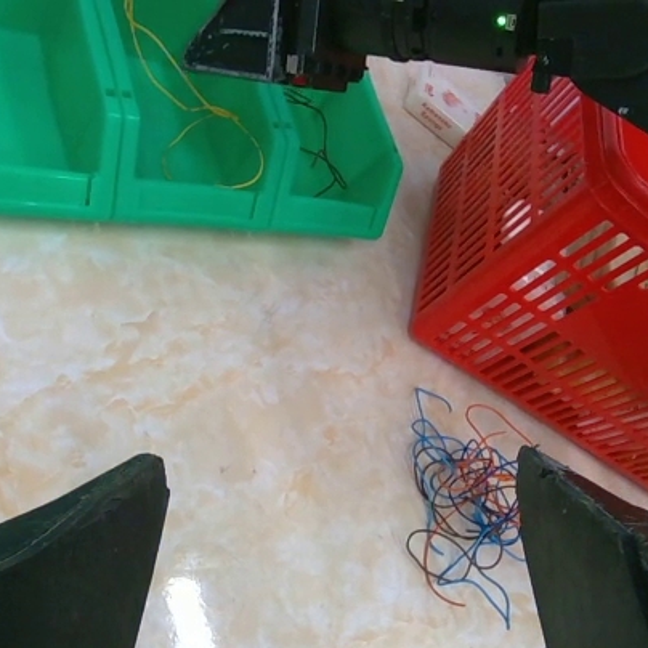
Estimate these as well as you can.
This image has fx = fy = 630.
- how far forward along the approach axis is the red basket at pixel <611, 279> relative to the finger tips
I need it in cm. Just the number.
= 25.9
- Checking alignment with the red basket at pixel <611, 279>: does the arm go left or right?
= right
